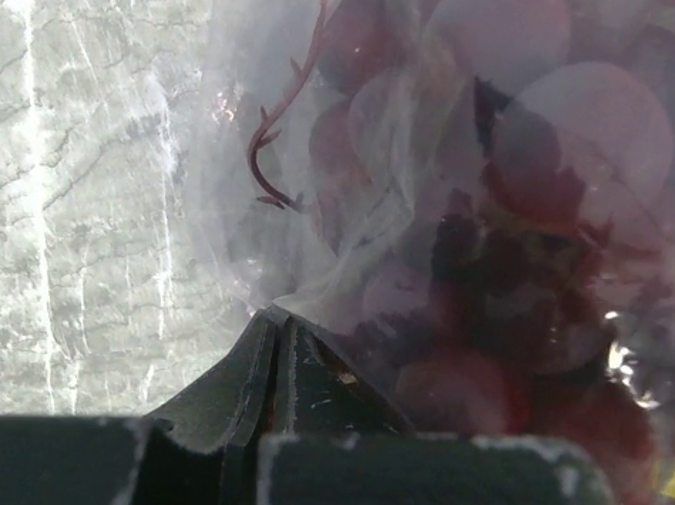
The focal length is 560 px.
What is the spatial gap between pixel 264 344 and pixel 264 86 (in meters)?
0.061

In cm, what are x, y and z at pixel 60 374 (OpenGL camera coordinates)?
(-10.0, -4.4, -19.5)

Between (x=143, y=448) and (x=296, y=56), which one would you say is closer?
(x=143, y=448)

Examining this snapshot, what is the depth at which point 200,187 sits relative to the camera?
0.496ft

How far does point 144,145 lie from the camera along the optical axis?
14.4 cm

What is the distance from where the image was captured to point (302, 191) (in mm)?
139

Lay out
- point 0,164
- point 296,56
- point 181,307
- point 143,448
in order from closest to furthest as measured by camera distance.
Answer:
point 143,448 → point 296,56 → point 0,164 → point 181,307

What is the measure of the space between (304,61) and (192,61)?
0.028 meters

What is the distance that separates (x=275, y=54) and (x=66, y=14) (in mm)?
50

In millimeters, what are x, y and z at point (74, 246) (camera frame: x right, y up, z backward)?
(-79, 2, -163)

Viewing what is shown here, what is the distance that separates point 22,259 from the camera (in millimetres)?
165

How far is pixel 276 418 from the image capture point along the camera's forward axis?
82 millimetres

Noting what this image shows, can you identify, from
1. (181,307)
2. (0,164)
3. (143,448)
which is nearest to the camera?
(143,448)

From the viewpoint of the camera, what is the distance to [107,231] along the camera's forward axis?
0.159m

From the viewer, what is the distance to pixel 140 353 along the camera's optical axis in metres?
0.187

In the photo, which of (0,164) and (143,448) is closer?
(143,448)

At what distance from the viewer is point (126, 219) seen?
0.516 ft

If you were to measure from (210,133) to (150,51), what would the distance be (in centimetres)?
2.4

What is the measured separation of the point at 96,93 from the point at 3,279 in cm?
7.5

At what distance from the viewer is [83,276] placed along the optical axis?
0.555ft

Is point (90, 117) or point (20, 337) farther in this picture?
point (20, 337)

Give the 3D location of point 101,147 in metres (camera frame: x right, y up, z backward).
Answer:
(-0.063, 0.028, -0.145)
